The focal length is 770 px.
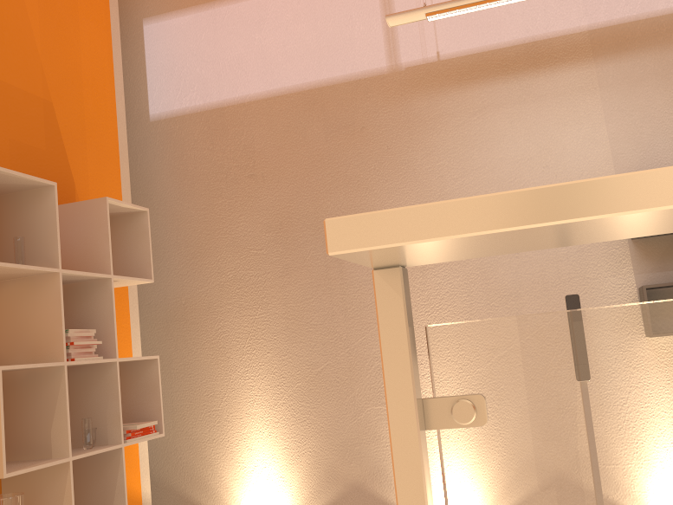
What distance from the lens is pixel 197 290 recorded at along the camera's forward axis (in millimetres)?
4911

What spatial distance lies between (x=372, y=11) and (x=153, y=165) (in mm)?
1733

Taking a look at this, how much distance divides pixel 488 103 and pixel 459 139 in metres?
0.26

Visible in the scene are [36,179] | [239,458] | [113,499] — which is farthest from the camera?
[239,458]

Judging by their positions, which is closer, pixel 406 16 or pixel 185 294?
pixel 406 16

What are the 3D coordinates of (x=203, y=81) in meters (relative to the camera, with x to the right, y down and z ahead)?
(-0.88, -1.12, 5.04)

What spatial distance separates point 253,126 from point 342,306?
1296mm

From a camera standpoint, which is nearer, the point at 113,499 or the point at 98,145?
the point at 113,499

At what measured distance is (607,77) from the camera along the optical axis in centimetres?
429

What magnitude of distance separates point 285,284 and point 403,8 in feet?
6.02

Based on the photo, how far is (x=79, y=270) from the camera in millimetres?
3751

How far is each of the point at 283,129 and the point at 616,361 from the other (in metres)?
4.27

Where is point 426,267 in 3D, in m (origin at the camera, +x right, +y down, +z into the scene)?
(0.53, 0.09, 4.49)

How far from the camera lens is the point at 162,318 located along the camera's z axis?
16.3ft

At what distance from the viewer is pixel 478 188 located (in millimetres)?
4445

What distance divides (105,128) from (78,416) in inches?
69.2

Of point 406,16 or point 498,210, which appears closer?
point 498,210

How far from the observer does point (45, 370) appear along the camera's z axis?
3.29 meters

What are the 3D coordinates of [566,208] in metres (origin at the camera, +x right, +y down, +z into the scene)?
(0.17, -0.03, 0.56)

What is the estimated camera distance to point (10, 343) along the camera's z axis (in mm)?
3359

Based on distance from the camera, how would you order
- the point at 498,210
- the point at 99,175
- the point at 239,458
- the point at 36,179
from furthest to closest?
the point at 239,458, the point at 99,175, the point at 36,179, the point at 498,210

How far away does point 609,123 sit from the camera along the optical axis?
4.27 meters

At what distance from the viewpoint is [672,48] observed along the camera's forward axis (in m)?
4.21
